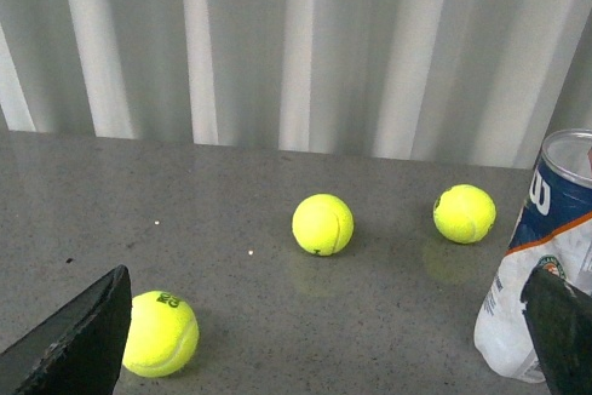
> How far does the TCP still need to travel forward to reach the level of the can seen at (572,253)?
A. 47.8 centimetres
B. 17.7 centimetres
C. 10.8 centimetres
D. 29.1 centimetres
B
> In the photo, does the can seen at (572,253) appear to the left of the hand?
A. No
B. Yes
A
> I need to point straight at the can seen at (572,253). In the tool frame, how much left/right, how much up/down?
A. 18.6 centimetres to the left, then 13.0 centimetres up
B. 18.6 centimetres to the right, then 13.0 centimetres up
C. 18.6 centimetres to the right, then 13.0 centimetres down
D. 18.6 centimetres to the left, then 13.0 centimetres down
C
